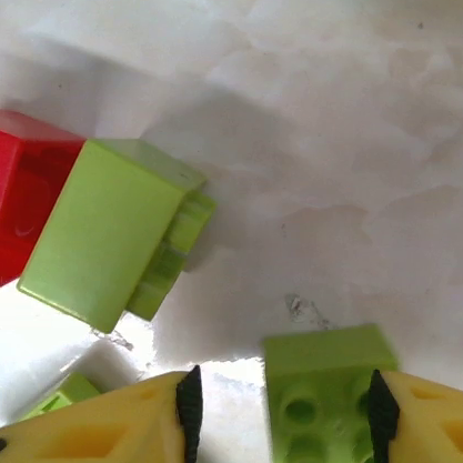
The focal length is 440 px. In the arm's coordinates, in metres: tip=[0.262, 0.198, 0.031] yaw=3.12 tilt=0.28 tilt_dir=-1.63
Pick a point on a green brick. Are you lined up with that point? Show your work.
Green brick: pixel (329, 395)
Going straight down, the gripper lands at: (284, 378)
Offset right in the picture ≈ 0.010 m
Offset up in the picture ≈ -0.004 m
Picture right, in the arm's axes = (cos(yaw), sin(yaw)) = (cos(3.12), sin(3.12)) = (-1.000, 0.022)
Picture up, in the arm's axes = (-sin(yaw), cos(yaw)) = (-0.022, -1.000)
Move = offset right · picture right + offset up · picture up = 0.010 · (-1.000, 0.022) + (-0.004) · (-0.022, -1.000) = (-0.010, 0.004) m
Goal = tip + move = (0.262, 0.198) + (-0.010, 0.004) = (0.252, 0.202) m
Distance to move = √((-0.010)² + 0.004²) = 0.011 m
Lined up (within 0.02 m)? 0.011 < 0.02, so yes
